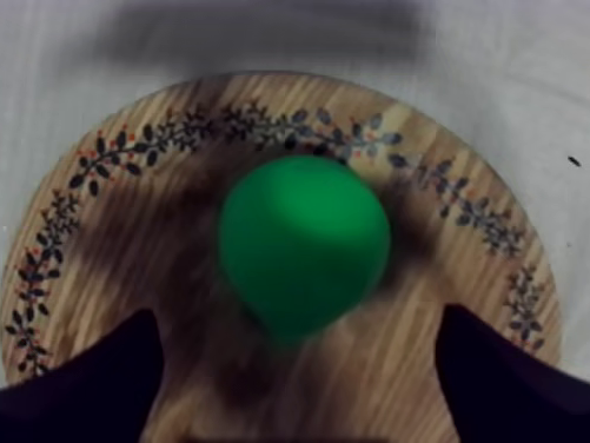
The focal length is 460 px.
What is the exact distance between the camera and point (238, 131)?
195 millimetres

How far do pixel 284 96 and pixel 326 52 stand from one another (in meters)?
0.030

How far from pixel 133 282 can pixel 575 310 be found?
0.763 ft

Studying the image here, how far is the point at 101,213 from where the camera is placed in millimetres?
203

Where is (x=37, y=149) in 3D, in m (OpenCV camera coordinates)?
(-0.132, -0.037, 0.206)

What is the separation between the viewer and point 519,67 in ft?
0.641

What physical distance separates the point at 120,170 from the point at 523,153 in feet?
0.627

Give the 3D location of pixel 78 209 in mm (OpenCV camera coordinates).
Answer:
(-103, -6, 201)

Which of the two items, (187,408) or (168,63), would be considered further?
(187,408)

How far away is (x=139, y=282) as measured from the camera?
8.33 inches

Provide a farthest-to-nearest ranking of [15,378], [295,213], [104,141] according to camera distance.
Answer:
[15,378] > [104,141] > [295,213]

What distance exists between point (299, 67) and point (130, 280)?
0.128 meters

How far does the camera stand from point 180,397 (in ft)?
0.728

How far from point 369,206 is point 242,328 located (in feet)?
0.315

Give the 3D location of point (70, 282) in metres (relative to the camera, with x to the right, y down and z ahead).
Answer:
(-0.113, 0.030, 0.209)

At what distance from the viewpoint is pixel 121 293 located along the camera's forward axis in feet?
0.697

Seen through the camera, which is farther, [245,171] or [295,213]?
[245,171]

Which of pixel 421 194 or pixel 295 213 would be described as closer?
pixel 295 213

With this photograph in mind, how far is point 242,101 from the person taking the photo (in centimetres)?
19.2

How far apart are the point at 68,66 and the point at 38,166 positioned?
5.3 centimetres

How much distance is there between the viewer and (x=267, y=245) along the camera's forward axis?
152 mm

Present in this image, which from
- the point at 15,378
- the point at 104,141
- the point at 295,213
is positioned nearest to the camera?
the point at 295,213

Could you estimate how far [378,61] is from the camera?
7.77 inches
